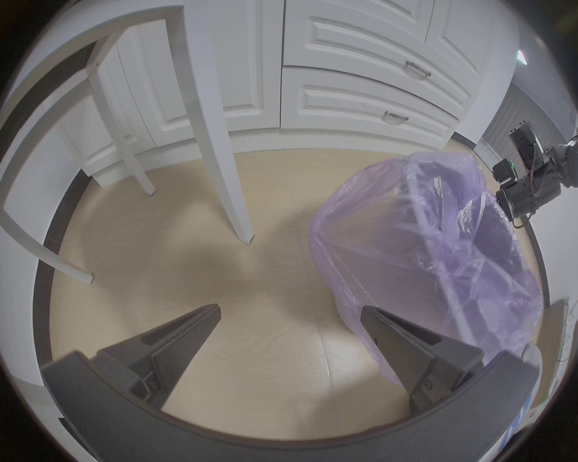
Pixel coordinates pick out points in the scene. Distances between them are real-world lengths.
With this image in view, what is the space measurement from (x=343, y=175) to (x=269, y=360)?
49.9 centimetres

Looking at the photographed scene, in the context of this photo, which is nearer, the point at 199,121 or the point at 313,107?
the point at 199,121

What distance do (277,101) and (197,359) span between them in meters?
0.613

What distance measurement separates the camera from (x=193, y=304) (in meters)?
0.252

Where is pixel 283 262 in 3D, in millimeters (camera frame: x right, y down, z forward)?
(-11, 61, 307)

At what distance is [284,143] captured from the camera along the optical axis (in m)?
0.479

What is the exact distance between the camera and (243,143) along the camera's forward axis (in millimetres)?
452

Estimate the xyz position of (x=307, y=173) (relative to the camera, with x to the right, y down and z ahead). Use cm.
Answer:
(5.6, -17.1, 44.3)

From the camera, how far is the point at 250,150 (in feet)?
1.573

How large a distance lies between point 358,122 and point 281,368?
674mm

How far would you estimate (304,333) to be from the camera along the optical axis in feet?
0.795

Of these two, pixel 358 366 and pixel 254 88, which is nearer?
pixel 358 366

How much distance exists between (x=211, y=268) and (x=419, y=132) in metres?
0.852

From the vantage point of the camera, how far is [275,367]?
211mm

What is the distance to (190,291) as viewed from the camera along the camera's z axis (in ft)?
0.867

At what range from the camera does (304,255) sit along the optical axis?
1.042 feet

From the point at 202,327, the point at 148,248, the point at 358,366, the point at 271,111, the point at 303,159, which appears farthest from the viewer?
the point at 303,159

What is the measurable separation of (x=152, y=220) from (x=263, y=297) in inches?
14.27

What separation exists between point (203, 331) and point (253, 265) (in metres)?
0.230

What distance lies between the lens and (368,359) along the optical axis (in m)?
0.217

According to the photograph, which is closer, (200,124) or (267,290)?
(200,124)

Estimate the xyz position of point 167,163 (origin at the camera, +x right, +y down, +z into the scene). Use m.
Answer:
(-0.428, -0.241, 0.437)

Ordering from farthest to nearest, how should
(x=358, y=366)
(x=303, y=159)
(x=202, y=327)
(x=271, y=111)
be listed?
(x=303, y=159) > (x=271, y=111) > (x=358, y=366) > (x=202, y=327)
